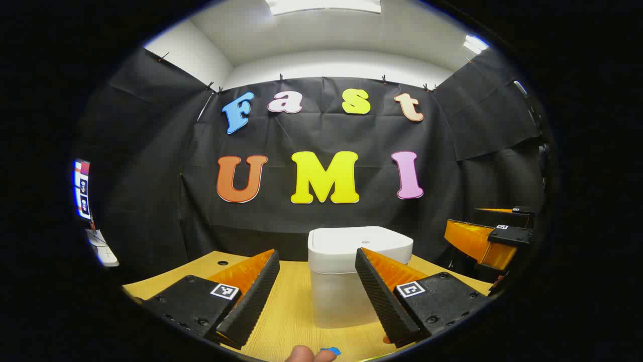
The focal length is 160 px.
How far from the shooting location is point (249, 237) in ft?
2.346

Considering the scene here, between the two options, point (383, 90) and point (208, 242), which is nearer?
point (208, 242)

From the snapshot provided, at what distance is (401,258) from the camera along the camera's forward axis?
0.724ft

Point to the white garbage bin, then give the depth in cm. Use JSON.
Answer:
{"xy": [351, 274], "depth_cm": 21.4}

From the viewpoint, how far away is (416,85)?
0.986 meters

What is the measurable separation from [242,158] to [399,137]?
0.942 metres

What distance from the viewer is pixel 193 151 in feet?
2.487

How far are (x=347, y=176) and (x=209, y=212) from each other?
79.1cm

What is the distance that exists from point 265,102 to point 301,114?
291 millimetres

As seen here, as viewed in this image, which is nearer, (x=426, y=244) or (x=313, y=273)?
(x=313, y=273)

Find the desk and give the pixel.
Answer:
[291, 311]

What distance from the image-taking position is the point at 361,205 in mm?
781

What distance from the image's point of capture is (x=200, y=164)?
763mm

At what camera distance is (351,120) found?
88.9 centimetres

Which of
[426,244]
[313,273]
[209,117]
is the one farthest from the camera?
[209,117]

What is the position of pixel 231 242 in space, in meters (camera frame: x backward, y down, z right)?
(-0.711, 0.346, -0.467)

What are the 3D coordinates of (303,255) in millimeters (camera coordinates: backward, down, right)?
(-708, 391, -81)

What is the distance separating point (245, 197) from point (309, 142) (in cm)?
48.3

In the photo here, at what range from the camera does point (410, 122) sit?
2.787 ft
